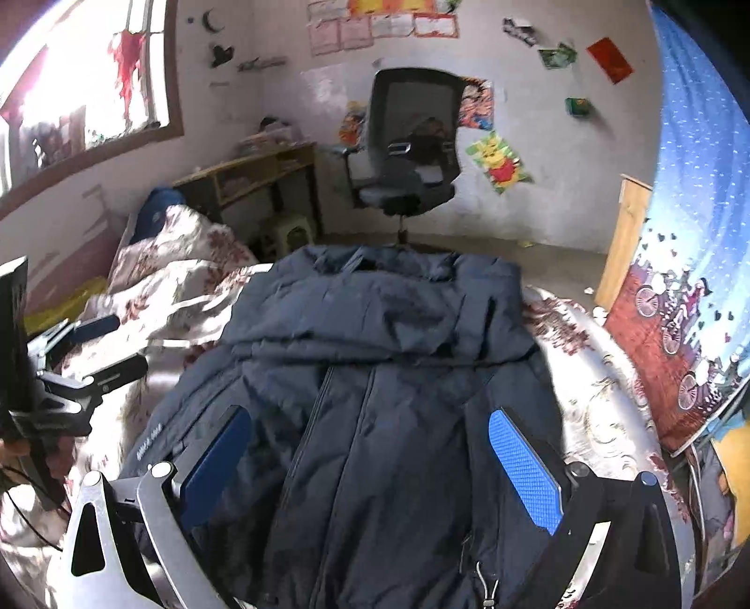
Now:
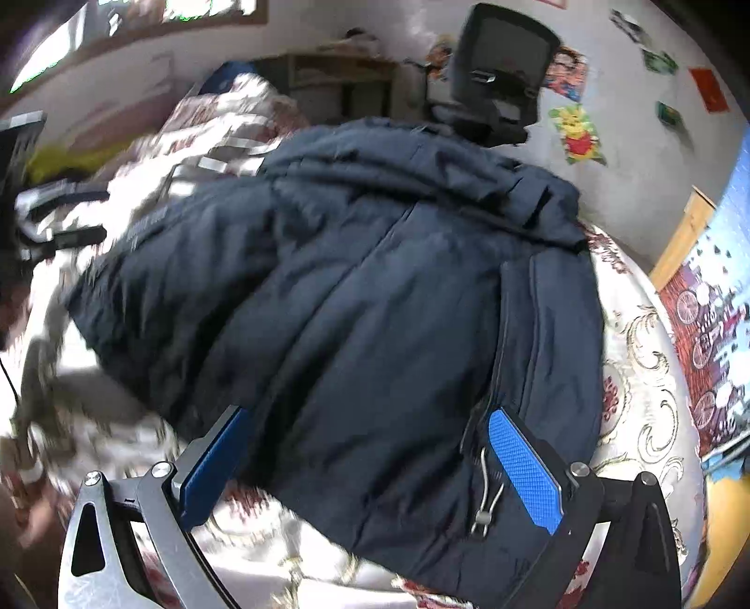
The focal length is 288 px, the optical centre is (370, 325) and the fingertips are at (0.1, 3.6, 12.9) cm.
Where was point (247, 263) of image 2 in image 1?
[261, 482]
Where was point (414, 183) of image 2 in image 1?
[370, 353]
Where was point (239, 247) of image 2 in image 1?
[248, 468]
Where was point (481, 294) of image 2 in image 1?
[452, 453]
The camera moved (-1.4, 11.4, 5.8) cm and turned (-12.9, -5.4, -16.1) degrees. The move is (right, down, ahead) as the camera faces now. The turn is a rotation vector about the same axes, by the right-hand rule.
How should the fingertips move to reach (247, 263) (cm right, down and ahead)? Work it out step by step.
In image 1: (261, 482)
Lens distortion: too large to triangulate
Depth: about 21.3 cm
Right of the camera: about -9.9 cm
Down from the camera: about -5.0 cm
From the fingertips = (right, down, depth) - fingertips = (-9.9, -5.0, 21.3) - (0.1, 3.6, 12.9) = (-10.0, -8.6, 8.4) cm
Between the fingers? no
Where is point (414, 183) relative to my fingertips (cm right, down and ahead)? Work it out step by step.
In image 1: (370, 353)
Lens distortion: too large to triangulate
Depth: about 29.5 cm
Right of the camera: about 5.0 cm
Down from the camera: about -16.0 cm
From the fingertips = (right, down, depth) - fingertips = (5.0, -16.0, 29.5) - (0.1, 3.6, 12.9) = (4.9, -19.6, 16.6) cm
Between the fingers? no
